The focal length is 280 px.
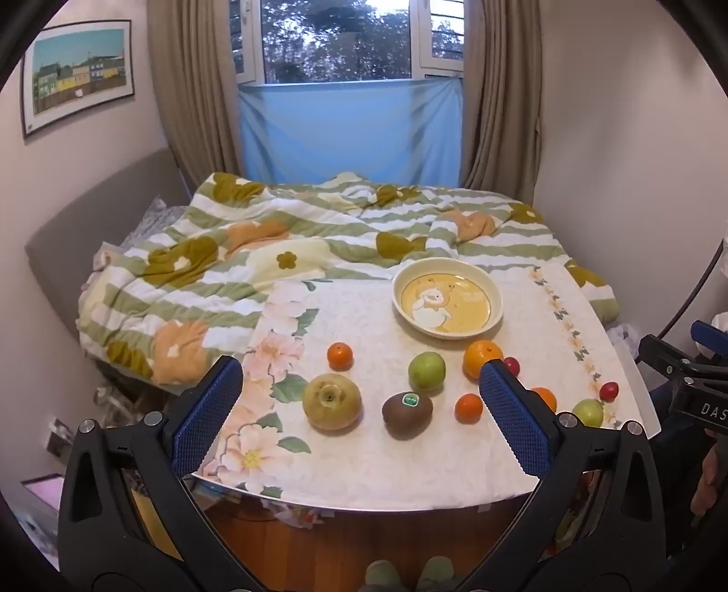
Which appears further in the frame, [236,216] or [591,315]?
[236,216]

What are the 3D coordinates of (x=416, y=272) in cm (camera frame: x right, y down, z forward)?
(10.4, -1.2, 53.2)

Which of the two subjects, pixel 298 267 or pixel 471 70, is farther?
pixel 471 70

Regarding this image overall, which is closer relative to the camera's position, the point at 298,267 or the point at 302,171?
the point at 298,267

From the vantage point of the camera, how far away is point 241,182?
3.647 ft

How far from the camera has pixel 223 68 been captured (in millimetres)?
1012

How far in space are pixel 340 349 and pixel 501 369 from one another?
0.31 metres

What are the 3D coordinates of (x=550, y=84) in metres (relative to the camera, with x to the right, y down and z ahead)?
(0.972, -1.000, 0.929)

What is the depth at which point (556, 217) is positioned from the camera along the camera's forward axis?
115.4 centimetres

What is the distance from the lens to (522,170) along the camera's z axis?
136.9 cm

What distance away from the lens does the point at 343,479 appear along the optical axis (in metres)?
0.26

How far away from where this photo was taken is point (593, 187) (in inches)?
32.63

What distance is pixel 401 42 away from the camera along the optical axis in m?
1.14

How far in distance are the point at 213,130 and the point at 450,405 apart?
164.1 cm

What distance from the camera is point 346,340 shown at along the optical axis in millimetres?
435

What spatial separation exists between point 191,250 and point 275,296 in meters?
0.65

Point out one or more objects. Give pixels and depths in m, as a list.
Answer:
- green striped quilt (295, 237): 1.026 m
- yellow pear (332, 401): 0.298 m
- white floral cloth (364, 455): 0.288 m
- brown kiwi (407, 412): 0.295 m

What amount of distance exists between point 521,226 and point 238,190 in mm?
1232
